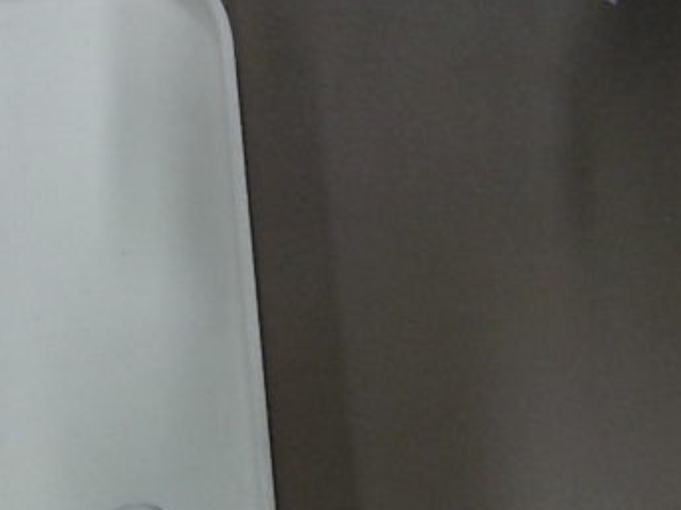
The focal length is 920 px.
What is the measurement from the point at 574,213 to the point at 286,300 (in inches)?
3.25

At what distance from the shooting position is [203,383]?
26.0 cm

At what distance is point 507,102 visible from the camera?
0.250 m

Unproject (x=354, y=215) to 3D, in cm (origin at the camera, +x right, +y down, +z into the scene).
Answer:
(0.4, -1.1, 25.5)

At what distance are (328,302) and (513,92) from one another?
7.7cm

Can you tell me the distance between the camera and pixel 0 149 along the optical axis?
265 millimetres

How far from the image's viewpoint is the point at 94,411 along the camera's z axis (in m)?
0.264

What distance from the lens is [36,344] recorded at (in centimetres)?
26.5

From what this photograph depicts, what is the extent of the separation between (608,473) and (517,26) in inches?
4.83

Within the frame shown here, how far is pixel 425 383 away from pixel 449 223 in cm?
4.4

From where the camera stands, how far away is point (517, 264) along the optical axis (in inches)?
9.87

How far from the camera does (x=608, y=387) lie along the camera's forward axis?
9.80 inches

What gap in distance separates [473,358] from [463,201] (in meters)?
0.043

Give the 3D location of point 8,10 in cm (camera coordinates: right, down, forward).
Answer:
(-9.7, -7.1, 26.3)

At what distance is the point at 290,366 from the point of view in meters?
0.259

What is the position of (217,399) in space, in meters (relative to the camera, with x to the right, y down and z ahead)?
(-0.034, 0.040, 0.260)

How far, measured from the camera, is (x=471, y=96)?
0.251 m

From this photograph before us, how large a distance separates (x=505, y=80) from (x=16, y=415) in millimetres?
167
